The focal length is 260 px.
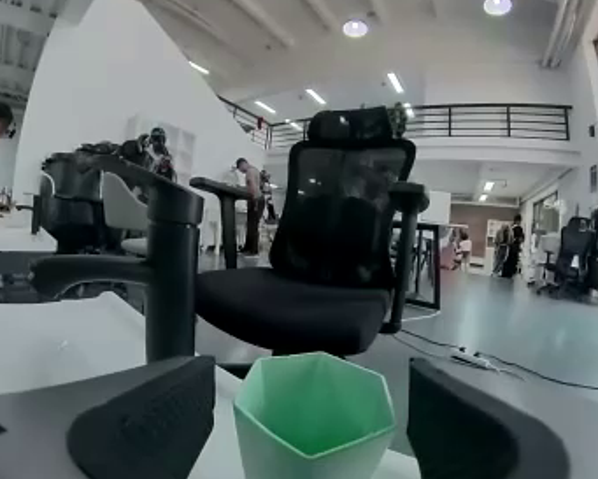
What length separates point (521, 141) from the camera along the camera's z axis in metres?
3.895

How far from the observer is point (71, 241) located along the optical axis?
4.742 feet

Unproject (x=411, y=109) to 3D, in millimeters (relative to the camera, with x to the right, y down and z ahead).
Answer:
(2440, -2822, 5144)

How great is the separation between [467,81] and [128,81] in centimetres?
603.0

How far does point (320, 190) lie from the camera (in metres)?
0.991

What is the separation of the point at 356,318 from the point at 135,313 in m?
0.402

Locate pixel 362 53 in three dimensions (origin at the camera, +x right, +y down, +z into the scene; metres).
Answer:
(1.502, -4.460, 5.462)

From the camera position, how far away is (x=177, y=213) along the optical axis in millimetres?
179

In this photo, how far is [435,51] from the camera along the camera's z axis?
4651 millimetres

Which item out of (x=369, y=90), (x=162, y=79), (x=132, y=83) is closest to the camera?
(x=132, y=83)

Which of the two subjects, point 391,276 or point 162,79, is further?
point 162,79

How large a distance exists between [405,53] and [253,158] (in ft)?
13.865

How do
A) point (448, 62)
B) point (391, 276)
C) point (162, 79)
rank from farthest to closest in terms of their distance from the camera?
point (448, 62), point (162, 79), point (391, 276)

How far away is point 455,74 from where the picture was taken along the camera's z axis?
455.7 centimetres

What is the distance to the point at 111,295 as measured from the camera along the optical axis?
1.312ft

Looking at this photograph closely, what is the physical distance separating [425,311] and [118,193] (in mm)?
2372

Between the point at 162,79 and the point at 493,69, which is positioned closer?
the point at 162,79

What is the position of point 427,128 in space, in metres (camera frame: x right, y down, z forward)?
(2.707, -2.333, 5.020)

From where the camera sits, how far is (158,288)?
0.177 metres

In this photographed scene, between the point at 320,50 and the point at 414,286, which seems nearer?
the point at 414,286

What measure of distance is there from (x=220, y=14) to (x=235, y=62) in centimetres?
146.3

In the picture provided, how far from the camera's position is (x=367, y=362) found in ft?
4.062

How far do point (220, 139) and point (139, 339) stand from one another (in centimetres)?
452.9
